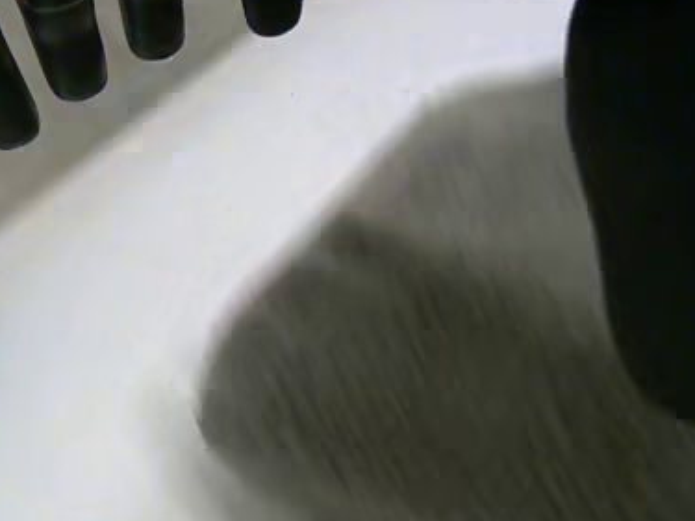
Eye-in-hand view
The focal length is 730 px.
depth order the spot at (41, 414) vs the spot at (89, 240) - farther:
The spot at (89, 240).
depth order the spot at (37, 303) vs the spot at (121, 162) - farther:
The spot at (121, 162).
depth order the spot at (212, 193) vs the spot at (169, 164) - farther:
The spot at (169, 164).
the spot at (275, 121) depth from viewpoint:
45 centimetres.
